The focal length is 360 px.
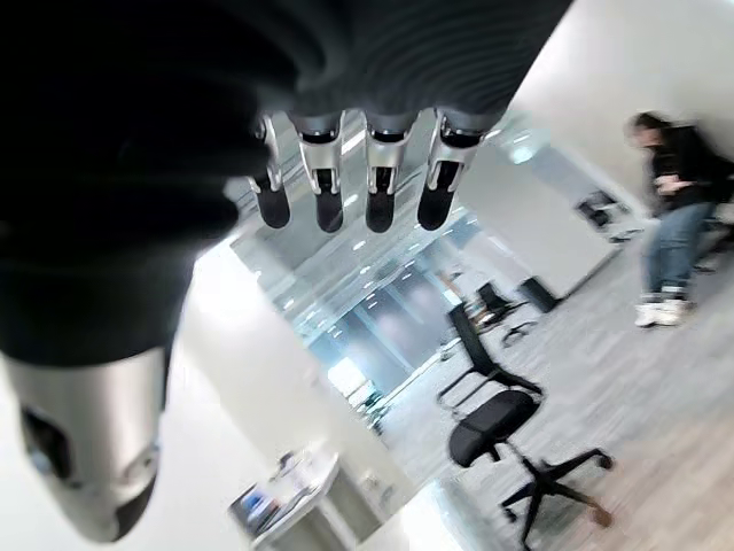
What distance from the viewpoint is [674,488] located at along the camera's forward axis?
119.2 centimetres

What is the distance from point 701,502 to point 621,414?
2.181 feet

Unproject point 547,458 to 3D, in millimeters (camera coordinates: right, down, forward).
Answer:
(987, 824, 1825)

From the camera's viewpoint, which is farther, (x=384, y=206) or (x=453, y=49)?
(x=384, y=206)

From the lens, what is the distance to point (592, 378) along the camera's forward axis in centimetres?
212.8

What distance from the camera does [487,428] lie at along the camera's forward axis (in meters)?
1.349

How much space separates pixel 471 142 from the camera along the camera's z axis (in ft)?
0.407

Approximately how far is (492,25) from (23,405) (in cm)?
9.4

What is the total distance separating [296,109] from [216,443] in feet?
6.588

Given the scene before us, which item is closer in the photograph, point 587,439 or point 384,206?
point 384,206

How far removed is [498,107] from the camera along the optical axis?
3.23 inches

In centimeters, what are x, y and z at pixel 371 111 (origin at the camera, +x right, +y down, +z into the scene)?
(0.4, -3.8, 7.6)

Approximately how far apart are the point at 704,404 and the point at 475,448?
35.77 inches

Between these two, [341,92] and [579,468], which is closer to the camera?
[341,92]

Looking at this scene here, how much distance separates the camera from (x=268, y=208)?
0.176 m

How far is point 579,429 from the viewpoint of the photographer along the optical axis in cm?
182.7

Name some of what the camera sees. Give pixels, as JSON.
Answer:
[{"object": "person", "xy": [676, 230]}]

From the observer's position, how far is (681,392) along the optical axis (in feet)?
5.061
